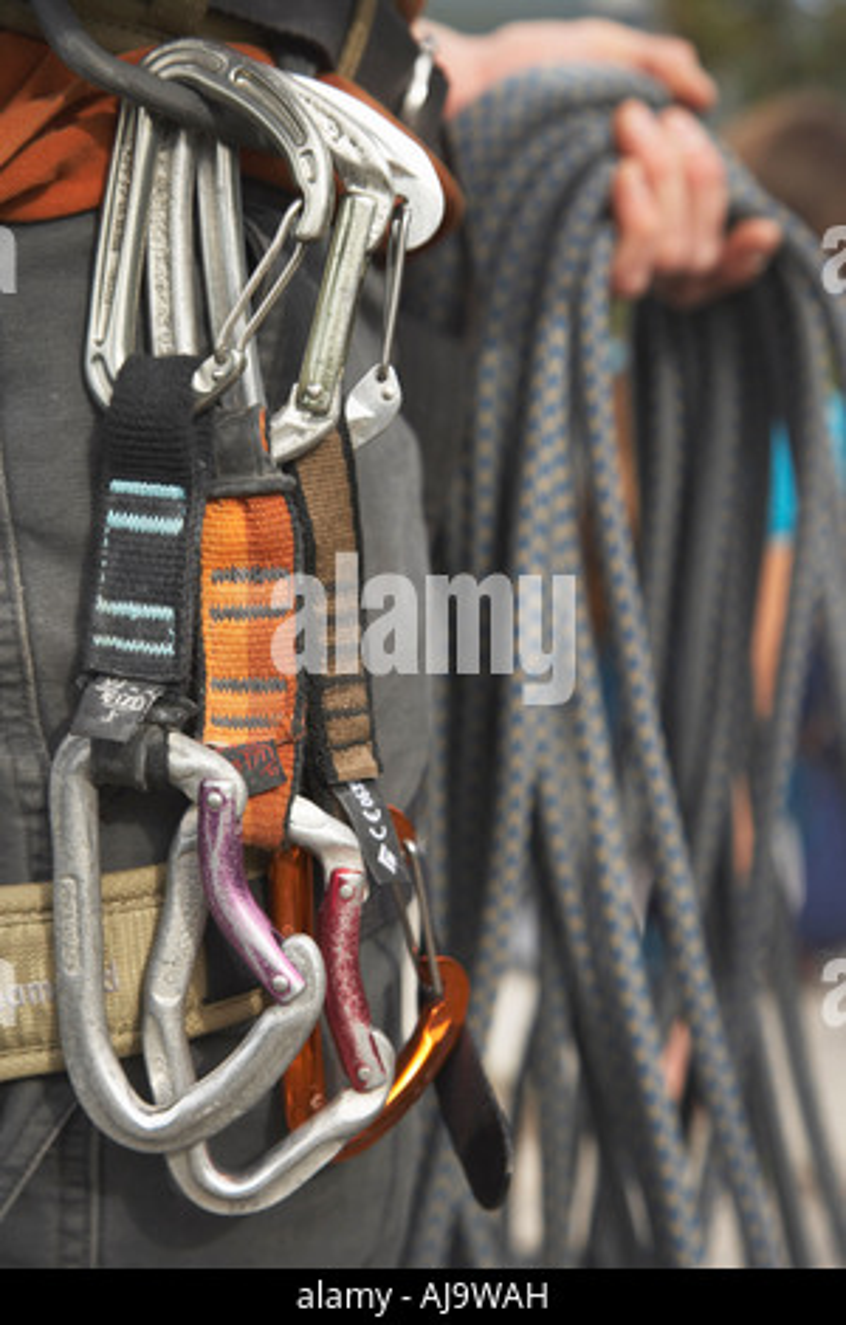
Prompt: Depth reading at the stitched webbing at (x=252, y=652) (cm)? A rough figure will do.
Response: Around 47 centimeters.

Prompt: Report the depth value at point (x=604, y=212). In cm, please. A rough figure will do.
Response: The camera is 68 centimeters from point (x=604, y=212).

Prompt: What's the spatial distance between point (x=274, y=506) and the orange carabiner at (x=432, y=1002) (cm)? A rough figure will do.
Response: Estimated: 14 centimeters.

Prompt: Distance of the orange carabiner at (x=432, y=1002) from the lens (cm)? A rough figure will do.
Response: Roughly 53 centimeters from the viewpoint.

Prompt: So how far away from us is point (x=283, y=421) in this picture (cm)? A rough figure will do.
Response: I'd say 47 centimeters.

